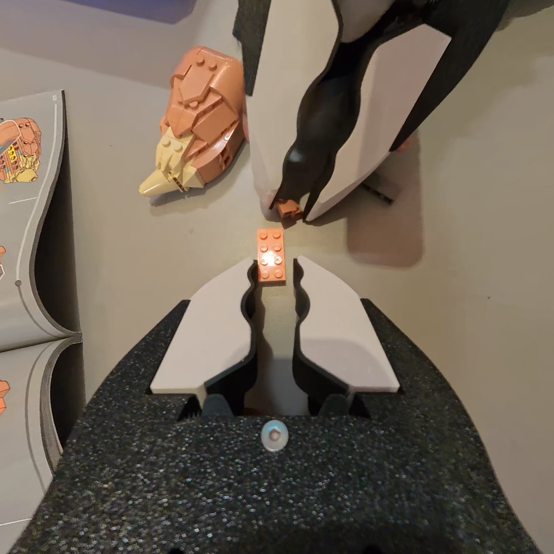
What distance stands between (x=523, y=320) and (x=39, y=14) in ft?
1.341

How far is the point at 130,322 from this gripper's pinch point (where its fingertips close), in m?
0.097

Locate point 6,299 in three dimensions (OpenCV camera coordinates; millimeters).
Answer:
(-139, 12, 119)

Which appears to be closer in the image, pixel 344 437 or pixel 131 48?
pixel 344 437

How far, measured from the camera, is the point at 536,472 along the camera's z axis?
0.125 meters

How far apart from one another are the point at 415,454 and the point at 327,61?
12.9 cm

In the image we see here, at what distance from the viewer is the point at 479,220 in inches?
5.84

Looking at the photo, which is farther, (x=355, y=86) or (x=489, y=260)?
(x=489, y=260)

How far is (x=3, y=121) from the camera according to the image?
0.166 metres

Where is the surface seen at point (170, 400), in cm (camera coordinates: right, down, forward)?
(-2.8, 3.2, 6.0)

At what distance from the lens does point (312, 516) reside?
0.040 metres

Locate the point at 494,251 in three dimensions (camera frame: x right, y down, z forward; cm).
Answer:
(13.5, -1.6, 14.5)

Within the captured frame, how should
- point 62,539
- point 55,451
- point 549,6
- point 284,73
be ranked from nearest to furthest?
point 62,539
point 284,73
point 55,451
point 549,6

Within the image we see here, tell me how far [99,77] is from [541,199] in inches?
12.55

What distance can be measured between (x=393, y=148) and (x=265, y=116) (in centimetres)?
6.3

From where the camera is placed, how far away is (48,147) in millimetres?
158

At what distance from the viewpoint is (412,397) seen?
60 mm

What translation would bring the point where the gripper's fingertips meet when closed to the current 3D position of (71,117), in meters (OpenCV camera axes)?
(-0.148, -0.106, 0.024)

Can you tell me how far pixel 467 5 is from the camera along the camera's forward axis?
83mm

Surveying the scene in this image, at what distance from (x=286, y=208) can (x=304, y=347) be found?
89 millimetres

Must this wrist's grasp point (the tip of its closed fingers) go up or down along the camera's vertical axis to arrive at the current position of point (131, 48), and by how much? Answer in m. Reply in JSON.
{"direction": "up", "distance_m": 0.164}

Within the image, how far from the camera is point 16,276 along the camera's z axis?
0.392 ft

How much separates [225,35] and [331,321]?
22.8 cm

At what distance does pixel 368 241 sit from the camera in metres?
0.148

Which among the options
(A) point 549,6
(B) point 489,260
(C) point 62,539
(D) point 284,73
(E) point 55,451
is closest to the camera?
(C) point 62,539

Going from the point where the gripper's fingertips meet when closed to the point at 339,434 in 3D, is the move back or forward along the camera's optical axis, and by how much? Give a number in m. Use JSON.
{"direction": "back", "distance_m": 0.094}

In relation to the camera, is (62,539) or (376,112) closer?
(62,539)
